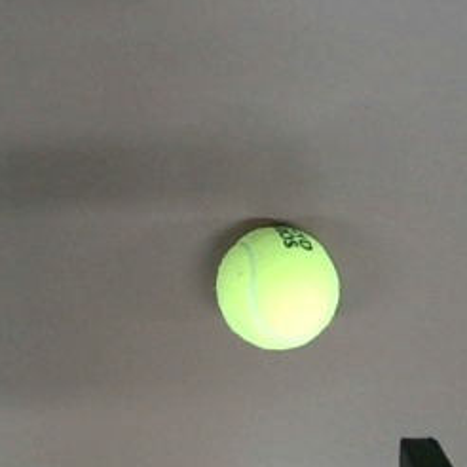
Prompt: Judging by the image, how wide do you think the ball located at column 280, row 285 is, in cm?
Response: Roughly 6.8 cm

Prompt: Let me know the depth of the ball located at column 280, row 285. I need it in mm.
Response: Roughly 382 mm

